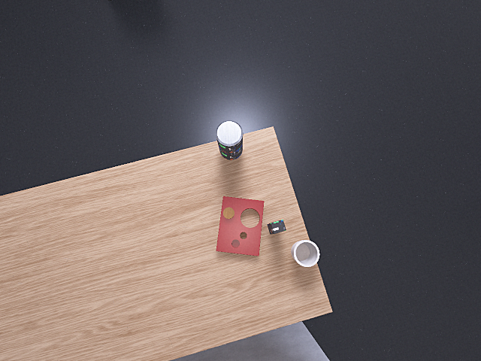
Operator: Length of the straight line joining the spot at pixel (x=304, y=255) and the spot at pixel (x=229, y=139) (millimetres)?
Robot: 356mm
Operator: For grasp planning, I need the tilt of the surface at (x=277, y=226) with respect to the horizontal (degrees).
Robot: 0 degrees
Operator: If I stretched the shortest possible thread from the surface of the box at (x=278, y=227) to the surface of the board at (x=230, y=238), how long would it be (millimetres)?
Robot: 15mm
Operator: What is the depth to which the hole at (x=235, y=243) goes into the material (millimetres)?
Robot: 9mm
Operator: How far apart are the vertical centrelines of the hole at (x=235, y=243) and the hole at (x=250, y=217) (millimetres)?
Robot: 76mm
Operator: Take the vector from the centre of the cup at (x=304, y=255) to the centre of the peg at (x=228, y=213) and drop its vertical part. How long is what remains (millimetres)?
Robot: 214mm
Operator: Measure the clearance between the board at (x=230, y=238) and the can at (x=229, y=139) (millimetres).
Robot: 106mm
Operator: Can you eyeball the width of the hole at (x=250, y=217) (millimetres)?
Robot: 52mm
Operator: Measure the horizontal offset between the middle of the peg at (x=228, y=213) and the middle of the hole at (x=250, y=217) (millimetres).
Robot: 58mm
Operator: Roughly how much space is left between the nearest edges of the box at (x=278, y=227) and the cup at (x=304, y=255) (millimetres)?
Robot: 43mm
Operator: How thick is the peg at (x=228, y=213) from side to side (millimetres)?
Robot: 30mm
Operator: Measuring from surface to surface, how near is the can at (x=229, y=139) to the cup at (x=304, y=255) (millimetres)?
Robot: 274mm
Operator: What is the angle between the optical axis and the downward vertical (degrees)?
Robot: 12 degrees
